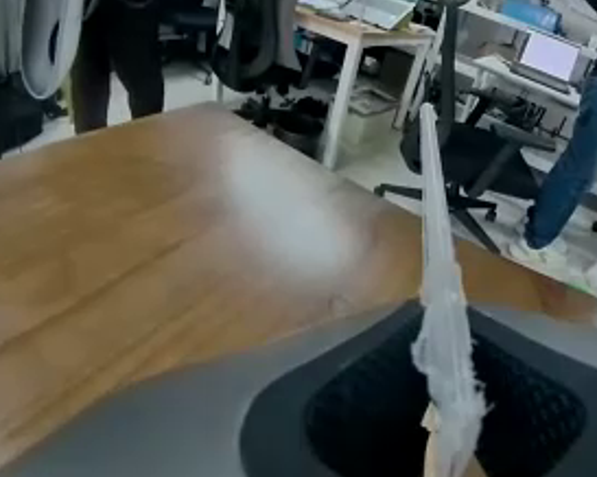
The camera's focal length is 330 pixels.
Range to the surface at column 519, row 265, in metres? 0.315 metres
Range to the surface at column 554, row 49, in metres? 1.237 metres
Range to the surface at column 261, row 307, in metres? 0.273 metres
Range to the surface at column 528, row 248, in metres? 1.318 metres
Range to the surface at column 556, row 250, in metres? 1.404 metres
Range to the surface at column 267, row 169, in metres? 0.407 metres
